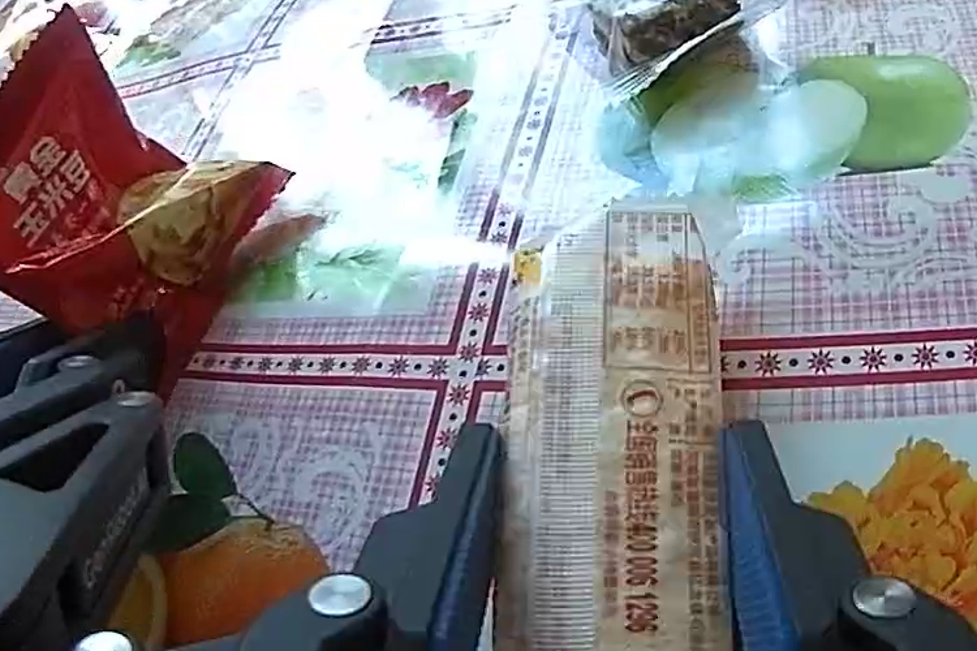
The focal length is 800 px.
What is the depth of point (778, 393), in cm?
13.3
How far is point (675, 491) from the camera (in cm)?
10.6
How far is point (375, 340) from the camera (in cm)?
16.3
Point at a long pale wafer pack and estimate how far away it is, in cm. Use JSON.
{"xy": [610, 615], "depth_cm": 9.5}
